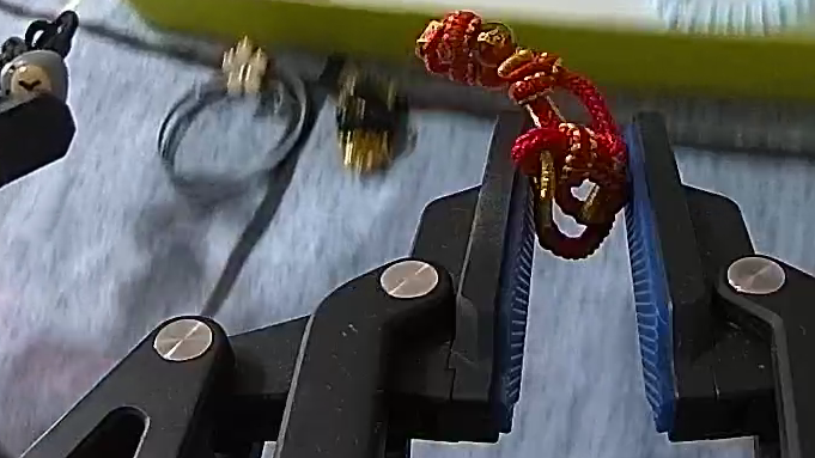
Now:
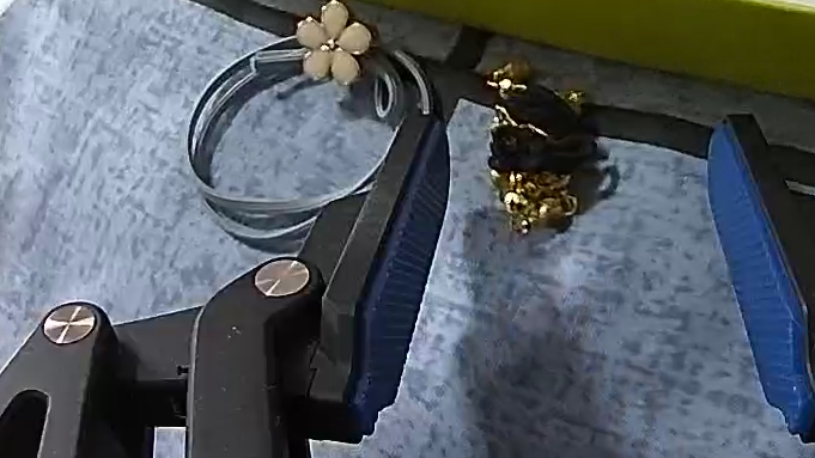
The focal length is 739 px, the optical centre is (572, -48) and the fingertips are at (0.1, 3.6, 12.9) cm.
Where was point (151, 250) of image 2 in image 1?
[134, 219]
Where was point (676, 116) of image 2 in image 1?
[457, 99]
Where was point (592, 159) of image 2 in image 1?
[403, 126]
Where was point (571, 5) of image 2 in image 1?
[394, 35]
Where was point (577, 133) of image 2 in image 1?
[393, 110]
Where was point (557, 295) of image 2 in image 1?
[376, 220]
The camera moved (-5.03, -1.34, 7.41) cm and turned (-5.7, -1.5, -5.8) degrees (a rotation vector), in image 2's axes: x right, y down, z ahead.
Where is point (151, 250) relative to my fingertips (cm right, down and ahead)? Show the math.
Match in image 1: (134, 219)
Lens distortion: large, but it has little effect on this depth
Corrected for the turn = (134, 219) rotated by (5.7, 1.5, 5.8) degrees = (151, 93)
Parallax in y = 93 − 250 = -157 px
Pixels from centre = 93 − (-48) = 141 px
Depth = (focal length × move down − pixels from centre × move ahead) ÷ parallax = (739 × (-1.34) − 141 × 7.41) ÷ (-157) = (-990.26 − 1044.81) ÷ (-157) = -2035.07 ÷ (-157) = 13.0 cm
Right of the camera ≈ -9.1 cm
Down from the camera ≈ 6.3 cm
From the fingertips = (right, down, depth) − fingertips = (-9.1, 6.3, 13.0) − (0.1, 3.6, 12.9) = (-9.2, 2.7, 0.1) cm
Would the fingertips close on that exact spot? no
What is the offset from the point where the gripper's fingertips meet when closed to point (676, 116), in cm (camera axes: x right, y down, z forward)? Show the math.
Match in image 1: (457, 99)
Lens distortion: small
Corrected for the turn = (457, 99) rotated by (5.7, 1.5, 5.8) degrees = (468, 12)
Parallax in x = 468 − 676 = -208 px
Pixels from centre = 468 − 572 = -104 px
Depth = (focal length × move right − pixels from centre × move ahead) ÷ parallax = (739 × (-5.03) − (-104) × 7.41) ÷ (-208) = (-3717.17 − (-770.64)) ÷ (-208) = -2946.53 ÷ (-208) = 14.2 cm
Right of the camera = (x − centre x) × depth ÷ focal length = (676 − 572) × 14.2 ÷ 739 = 2.0 cm
Down from the camera = (y − centre y) × depth ÷ focal length = (116 − (-48)) × 14.2 ÷ 739 = 3.2 cm
From the fingertips = (right, down, depth) − fingertips = (2.0, 3.2, 14.2) − (0.1, 3.6, 12.9) = (1.9, -0.4, 1.3) cm
Would the fingertips close on that exact spot? maybe
